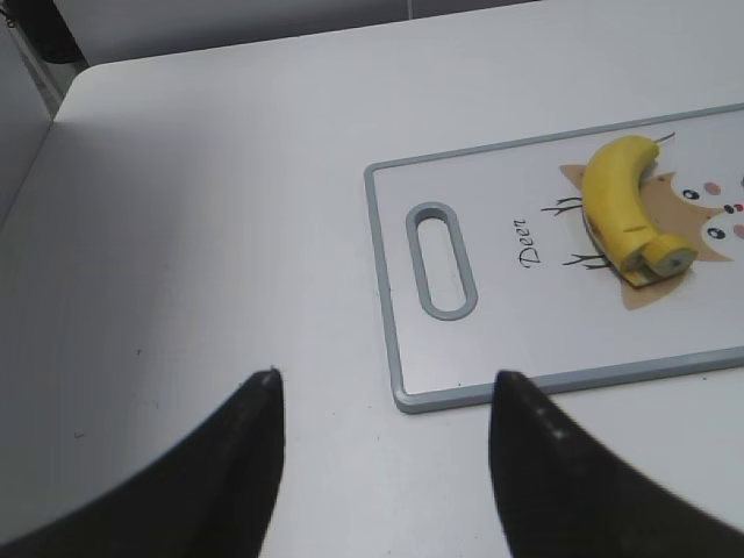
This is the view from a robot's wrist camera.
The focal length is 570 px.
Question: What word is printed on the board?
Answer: The word "Deer" is printed on the board.

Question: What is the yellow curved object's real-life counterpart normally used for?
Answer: It is normally eaten as a fruit.

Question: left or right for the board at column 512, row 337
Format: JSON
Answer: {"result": "right"}

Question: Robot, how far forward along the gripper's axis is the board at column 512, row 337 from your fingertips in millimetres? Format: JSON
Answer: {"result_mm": 229}

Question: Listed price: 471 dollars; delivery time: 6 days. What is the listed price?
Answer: The listed price is 471 dollars.

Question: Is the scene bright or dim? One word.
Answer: Bright

